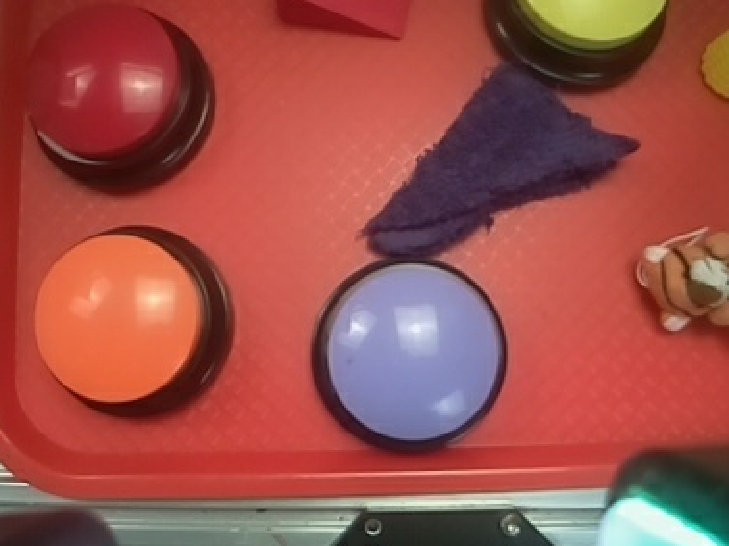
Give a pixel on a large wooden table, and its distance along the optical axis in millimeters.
This image doesn't seem to have a large wooden table in it.
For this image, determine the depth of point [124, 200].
Approximately 305 mm.
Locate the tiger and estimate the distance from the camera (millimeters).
[720, 279], 260 mm
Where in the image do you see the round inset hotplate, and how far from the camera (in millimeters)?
I can't tell, because I don't see any round inset hotplate.
